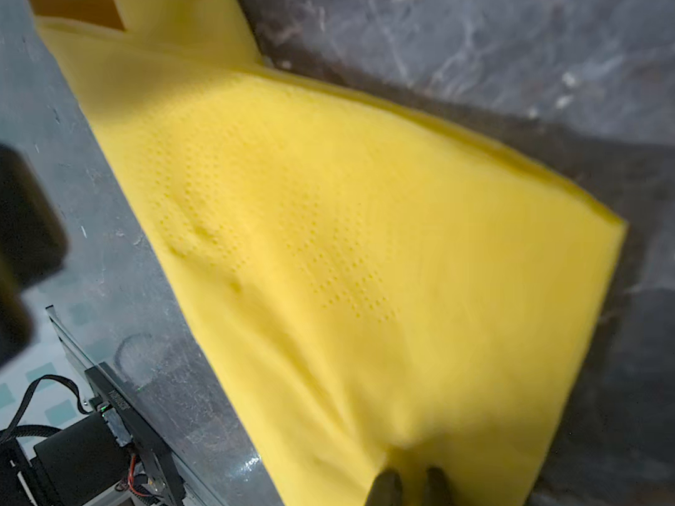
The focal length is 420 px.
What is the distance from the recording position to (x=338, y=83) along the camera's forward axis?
7.6cm

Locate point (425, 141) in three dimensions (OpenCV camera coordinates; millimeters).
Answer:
(13, -15, 60)

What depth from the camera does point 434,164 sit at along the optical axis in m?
0.060

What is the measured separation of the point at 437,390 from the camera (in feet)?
0.245

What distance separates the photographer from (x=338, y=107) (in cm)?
6.8

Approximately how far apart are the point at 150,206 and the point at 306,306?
44 millimetres

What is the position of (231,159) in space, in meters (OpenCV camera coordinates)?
(-0.019, -0.017, 0.086)

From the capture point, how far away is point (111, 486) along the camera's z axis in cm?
37.9

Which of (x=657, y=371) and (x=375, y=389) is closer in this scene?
(x=657, y=371)

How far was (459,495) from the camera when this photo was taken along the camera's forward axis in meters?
0.080

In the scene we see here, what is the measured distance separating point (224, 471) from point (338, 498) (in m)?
0.156

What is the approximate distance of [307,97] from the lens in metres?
0.071

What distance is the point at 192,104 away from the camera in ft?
0.281

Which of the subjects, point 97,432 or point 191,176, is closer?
point 191,176

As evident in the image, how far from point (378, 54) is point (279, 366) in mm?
68

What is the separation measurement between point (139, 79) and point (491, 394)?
0.087 meters

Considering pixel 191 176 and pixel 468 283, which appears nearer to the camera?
pixel 468 283

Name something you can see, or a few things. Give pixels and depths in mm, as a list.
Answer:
- napkin [343, 241]: 77 mm
